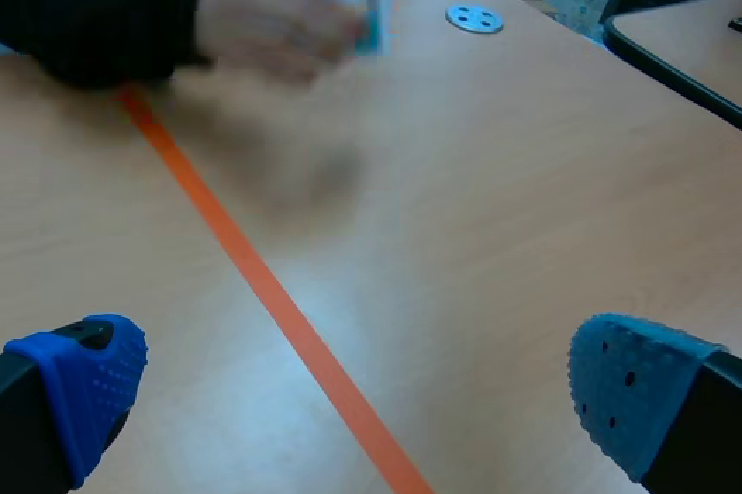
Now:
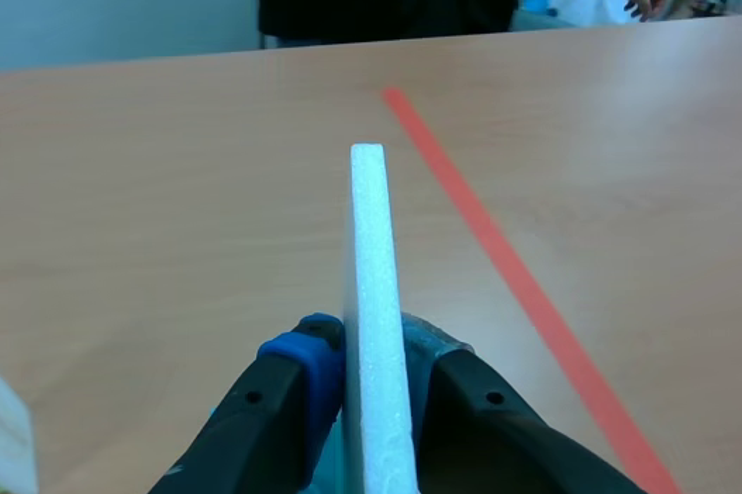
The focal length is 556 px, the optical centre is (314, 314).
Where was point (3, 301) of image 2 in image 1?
out of view
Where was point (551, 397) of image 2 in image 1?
[258, 333]
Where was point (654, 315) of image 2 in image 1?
[343, 251]
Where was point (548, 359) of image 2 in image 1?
[256, 303]
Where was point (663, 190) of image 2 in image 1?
[355, 144]
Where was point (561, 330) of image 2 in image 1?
[267, 276]
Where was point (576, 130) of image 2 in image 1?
[285, 100]
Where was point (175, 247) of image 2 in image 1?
out of view
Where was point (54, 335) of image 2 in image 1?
out of view
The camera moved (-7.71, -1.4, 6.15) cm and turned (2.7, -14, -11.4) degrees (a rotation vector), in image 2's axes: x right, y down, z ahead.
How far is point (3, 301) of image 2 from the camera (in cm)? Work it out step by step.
Match in image 1: out of view, so can't triangulate
Estimated depth: about 31.3 cm
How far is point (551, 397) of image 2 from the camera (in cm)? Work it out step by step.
Match in image 1: (258, 333)
Lens distortion: small
Without the rotation = (258, 333) rotated by (-2.7, 14, 11.4) degrees = (388, 361)
Parallax in x = 388 - 551 = -163 px
Pixels from centre = 388 - 314 = 74 px
Depth = (focal length * move right - pixels from centre * move ahead) / parallax = (556 * (-7.71) - 74 * 6.15) / (-163) = (-4286.76 - 455.1) / (-163) = -4741.86 / (-163) = 29.1 cm
